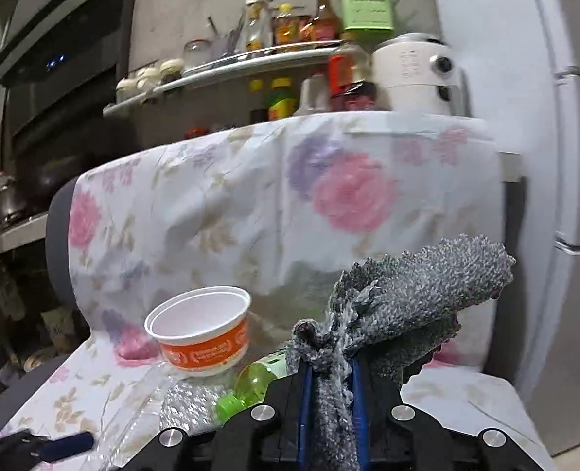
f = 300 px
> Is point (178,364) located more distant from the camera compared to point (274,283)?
no
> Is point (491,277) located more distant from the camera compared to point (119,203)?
no
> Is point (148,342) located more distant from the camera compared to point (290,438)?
yes
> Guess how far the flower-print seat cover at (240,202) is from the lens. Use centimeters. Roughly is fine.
41
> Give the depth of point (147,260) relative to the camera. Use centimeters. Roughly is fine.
43
